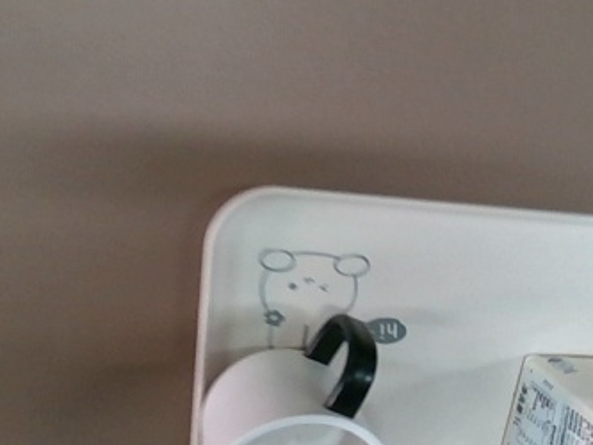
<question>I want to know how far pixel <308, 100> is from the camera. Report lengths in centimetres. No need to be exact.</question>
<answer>35 centimetres.</answer>
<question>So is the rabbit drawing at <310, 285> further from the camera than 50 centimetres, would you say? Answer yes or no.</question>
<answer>No.</answer>
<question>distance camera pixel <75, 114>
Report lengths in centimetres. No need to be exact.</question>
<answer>33 centimetres.</answer>
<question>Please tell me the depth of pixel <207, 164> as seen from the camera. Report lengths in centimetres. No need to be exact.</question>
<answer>35 centimetres.</answer>
